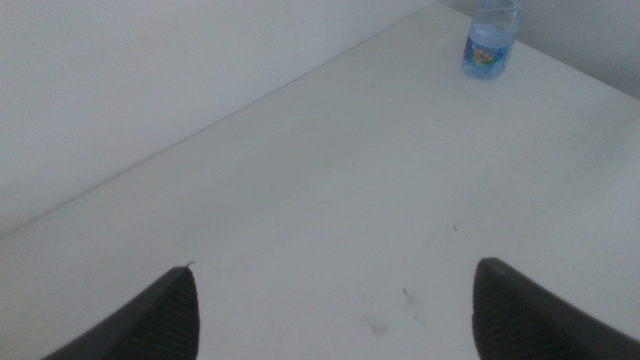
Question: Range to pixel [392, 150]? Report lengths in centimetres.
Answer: About 61.9 cm.

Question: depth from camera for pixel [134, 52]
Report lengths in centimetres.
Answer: About 51.2 cm.

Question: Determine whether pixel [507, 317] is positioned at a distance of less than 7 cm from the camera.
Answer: Nope.

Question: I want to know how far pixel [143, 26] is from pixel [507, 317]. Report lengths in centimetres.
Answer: About 50.6 cm.

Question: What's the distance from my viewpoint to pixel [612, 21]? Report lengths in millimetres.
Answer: About 731 mm.

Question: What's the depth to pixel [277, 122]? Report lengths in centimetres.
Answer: About 67.2 cm.

